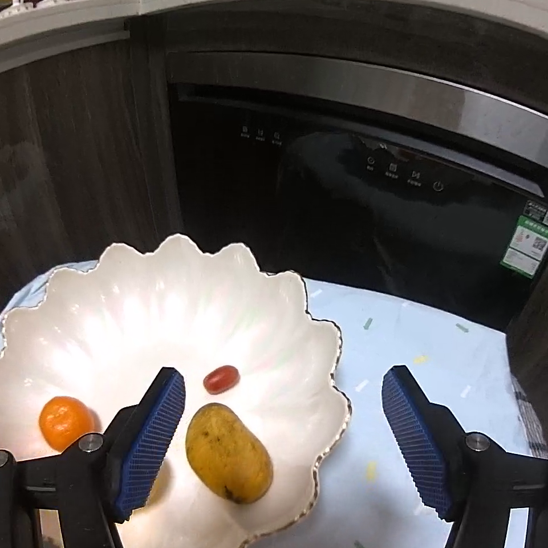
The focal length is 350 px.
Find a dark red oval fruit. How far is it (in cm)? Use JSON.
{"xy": [222, 378], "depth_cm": 26.4}
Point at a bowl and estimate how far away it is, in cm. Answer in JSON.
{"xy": [178, 306], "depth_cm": 31.2}
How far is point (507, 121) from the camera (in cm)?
26.0
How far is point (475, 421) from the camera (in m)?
0.244
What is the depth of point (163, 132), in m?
0.556
